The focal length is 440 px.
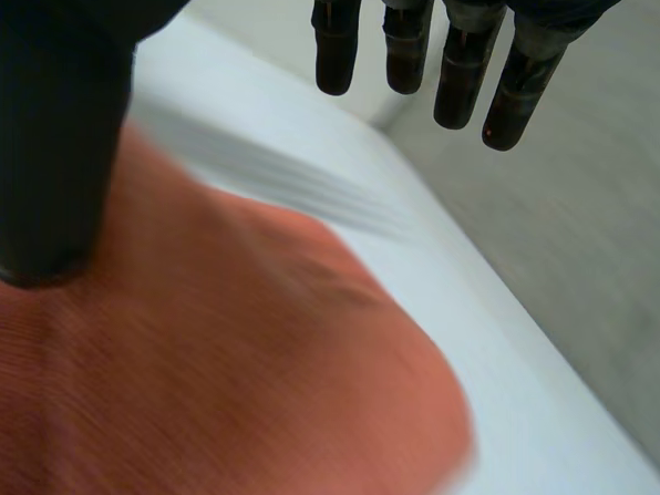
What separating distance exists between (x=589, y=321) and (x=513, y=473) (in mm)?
385

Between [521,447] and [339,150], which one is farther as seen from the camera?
[339,150]

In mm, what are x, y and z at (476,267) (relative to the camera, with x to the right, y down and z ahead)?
(219, 30, 657)

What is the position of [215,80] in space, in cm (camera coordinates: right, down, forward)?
(-13.2, -19.2, 49.7)

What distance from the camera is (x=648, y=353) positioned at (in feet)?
1.850

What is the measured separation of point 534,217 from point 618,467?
14.30 inches

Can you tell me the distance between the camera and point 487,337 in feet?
1.552

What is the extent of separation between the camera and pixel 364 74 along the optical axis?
83.7cm

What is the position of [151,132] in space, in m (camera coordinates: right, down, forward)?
(-0.137, -0.089, 0.331)

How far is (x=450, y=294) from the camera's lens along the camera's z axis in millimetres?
495

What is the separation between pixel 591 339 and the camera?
24.02 inches

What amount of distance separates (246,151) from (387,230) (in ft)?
0.617

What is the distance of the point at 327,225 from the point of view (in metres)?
0.407

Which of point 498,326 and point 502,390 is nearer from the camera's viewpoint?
point 502,390

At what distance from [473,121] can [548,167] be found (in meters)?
0.170

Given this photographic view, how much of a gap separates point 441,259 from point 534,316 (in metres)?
0.214

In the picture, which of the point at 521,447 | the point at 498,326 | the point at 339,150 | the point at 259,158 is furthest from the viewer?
the point at 339,150

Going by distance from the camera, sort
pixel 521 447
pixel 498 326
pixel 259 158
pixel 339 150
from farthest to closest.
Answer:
pixel 339 150 → pixel 498 326 → pixel 259 158 → pixel 521 447

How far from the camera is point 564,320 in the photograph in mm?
638

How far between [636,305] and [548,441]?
302mm

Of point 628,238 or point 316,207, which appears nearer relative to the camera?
point 316,207

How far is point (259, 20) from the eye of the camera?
2.216 feet

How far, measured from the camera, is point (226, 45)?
0.634 m
